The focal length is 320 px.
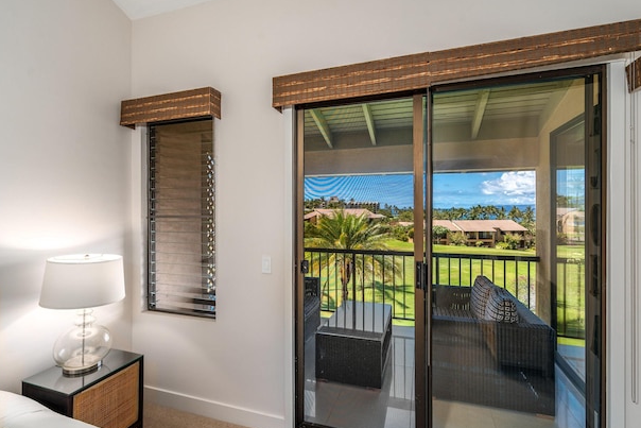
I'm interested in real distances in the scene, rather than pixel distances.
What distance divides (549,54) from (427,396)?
1.91 metres

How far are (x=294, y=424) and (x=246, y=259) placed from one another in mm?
1122

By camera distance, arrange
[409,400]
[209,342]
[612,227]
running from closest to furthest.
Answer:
1. [612,227]
2. [409,400]
3. [209,342]

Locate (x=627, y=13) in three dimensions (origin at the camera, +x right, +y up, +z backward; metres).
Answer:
(1.47, 0.96, -1.60)

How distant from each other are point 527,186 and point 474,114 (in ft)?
1.56

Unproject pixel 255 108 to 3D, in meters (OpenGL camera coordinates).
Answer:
(-0.45, 0.72, -2.22)

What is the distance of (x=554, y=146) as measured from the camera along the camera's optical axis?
1673mm

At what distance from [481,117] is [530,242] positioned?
711 mm

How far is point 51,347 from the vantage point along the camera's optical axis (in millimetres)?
2032

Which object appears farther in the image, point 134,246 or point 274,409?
point 134,246

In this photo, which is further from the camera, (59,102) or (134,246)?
(134,246)

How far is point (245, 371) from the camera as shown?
222cm

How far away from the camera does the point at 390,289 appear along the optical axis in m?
1.97

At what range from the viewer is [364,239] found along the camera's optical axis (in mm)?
2050

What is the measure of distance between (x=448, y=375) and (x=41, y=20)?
3228 mm

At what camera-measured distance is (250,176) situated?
2220mm

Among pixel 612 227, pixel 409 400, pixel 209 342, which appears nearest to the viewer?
pixel 612 227

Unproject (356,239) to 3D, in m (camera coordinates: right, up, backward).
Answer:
(0.23, -0.16, -2.07)

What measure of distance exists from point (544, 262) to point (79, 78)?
308cm

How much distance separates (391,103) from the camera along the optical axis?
78.2 inches

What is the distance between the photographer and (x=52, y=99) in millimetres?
2016

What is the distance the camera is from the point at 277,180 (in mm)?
2156
